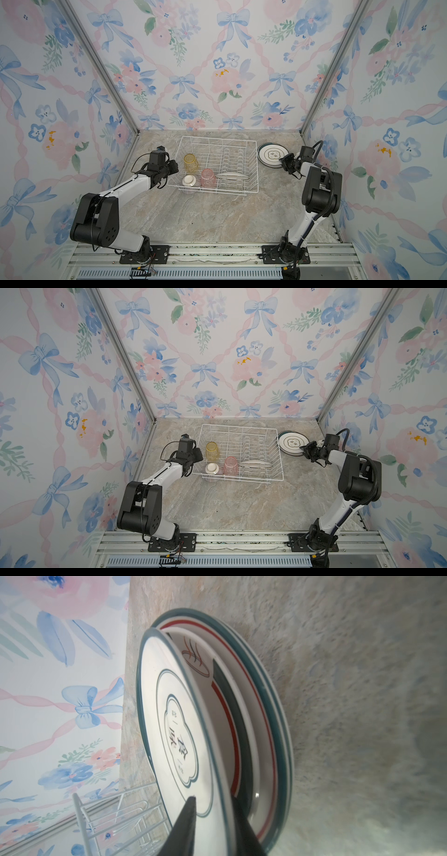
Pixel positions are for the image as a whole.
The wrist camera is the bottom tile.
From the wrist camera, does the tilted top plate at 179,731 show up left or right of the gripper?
Left, I think.
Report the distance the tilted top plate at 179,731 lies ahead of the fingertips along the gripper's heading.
Approx. 0.056 m.
